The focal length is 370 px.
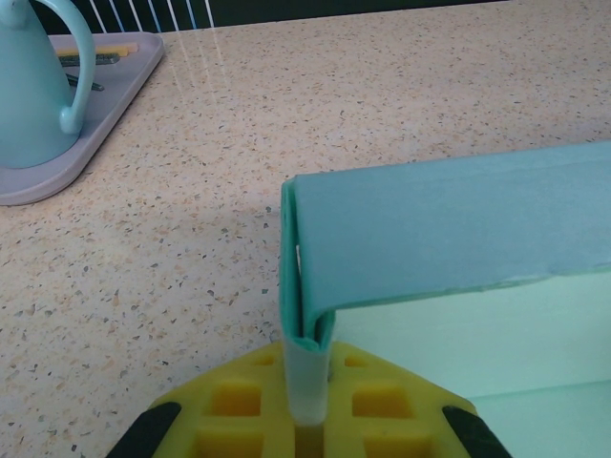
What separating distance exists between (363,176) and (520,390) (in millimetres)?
108

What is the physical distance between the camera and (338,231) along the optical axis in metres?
0.062

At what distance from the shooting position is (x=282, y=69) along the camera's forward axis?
0.313 metres

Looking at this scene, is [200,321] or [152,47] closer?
[200,321]

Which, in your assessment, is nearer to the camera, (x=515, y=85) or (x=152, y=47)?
(x=515, y=85)

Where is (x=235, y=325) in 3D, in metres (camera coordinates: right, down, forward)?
(-0.031, 0.043, 0.164)

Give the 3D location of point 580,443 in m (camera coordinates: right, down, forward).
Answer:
(0.091, 0.071, 0.122)

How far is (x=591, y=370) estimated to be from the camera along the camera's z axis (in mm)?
121

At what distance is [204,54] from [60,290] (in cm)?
25.0

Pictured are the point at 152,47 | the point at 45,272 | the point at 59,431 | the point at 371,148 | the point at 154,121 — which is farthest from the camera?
the point at 152,47

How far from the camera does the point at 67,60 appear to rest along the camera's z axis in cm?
33.7

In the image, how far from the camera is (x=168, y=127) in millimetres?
268

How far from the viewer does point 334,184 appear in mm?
72

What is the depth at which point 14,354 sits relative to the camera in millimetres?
161

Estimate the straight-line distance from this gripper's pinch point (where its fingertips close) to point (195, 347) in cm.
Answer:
8.3

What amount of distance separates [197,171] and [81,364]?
0.124m

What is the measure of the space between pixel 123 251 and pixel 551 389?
0.653 ft

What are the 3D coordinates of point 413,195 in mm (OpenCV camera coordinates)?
(19, -6, 66)

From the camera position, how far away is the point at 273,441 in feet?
0.173

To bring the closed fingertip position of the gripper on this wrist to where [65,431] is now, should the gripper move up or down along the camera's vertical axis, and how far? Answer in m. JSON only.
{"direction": "down", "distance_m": 0.043}

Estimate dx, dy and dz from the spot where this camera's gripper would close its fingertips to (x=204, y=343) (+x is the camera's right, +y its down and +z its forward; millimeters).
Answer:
(-44, 15, 66)

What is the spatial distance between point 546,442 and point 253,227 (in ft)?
0.496

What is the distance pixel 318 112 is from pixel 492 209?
22.3 centimetres

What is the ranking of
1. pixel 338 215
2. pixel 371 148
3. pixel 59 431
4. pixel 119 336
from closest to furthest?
pixel 338 215
pixel 59 431
pixel 119 336
pixel 371 148

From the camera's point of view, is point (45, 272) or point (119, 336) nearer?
point (119, 336)

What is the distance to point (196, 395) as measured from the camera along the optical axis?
0.212ft

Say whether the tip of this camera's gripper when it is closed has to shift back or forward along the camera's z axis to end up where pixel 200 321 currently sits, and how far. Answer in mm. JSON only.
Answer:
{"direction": "forward", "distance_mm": 73}
